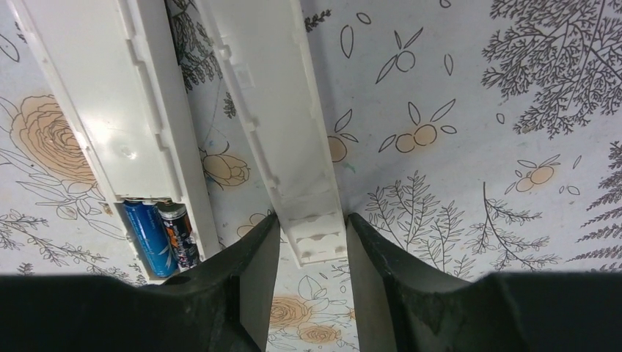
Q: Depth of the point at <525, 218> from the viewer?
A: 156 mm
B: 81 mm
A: A
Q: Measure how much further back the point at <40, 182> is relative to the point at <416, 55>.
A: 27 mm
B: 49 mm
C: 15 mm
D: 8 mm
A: A
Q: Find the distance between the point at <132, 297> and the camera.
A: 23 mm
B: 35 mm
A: B
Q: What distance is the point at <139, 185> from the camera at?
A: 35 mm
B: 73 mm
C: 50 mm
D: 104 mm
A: D
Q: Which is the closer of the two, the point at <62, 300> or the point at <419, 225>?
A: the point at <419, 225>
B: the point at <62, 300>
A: B
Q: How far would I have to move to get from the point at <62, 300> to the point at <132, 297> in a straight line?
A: 6 mm
